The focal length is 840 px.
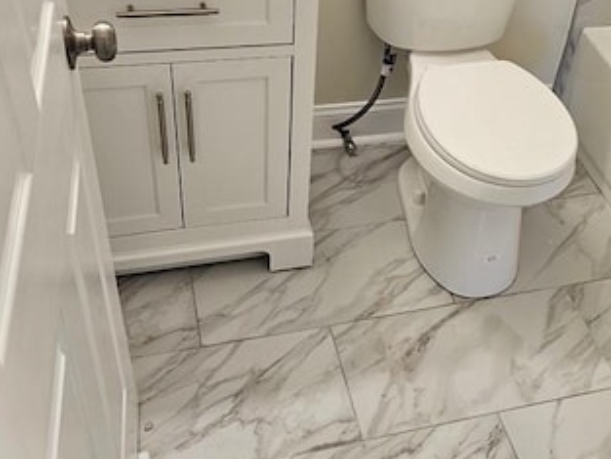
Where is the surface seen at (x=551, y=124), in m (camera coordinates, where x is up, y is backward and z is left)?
(0.22, -1.70, -0.52)

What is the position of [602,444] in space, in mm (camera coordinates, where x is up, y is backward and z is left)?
(-422, -1629, -584)

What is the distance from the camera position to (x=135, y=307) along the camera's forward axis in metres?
1.90

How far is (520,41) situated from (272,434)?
1221mm

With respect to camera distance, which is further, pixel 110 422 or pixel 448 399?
pixel 448 399

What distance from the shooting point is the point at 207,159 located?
1739mm

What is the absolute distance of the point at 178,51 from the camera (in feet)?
5.08

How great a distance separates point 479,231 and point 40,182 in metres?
1.18

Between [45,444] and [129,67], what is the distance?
0.93 metres

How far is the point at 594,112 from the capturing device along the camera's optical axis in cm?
216

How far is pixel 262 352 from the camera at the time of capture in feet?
5.90

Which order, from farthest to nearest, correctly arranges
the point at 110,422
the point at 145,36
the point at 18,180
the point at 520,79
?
1. the point at 520,79
2. the point at 145,36
3. the point at 110,422
4. the point at 18,180

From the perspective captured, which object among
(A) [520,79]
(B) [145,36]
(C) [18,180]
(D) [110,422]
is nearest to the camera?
(C) [18,180]

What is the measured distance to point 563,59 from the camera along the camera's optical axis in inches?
88.4

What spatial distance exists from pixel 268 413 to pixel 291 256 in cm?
39

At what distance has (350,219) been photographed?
6.89 feet

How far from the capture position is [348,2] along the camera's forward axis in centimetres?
200

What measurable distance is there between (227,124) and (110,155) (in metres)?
0.23

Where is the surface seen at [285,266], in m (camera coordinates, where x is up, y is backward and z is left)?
(-0.08, -1.97, 0.04)

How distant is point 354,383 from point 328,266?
336 mm

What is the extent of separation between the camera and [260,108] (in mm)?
1670

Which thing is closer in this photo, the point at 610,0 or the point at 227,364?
the point at 227,364

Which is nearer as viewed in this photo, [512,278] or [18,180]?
[18,180]
